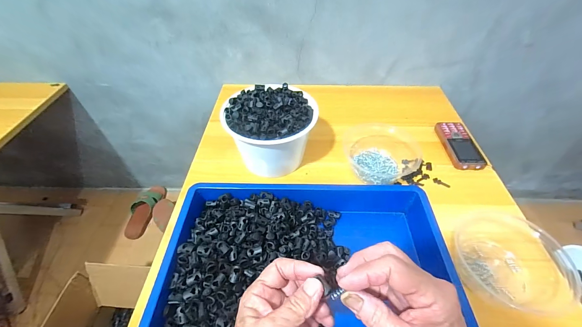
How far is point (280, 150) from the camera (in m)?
0.442
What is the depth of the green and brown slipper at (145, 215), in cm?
103.5
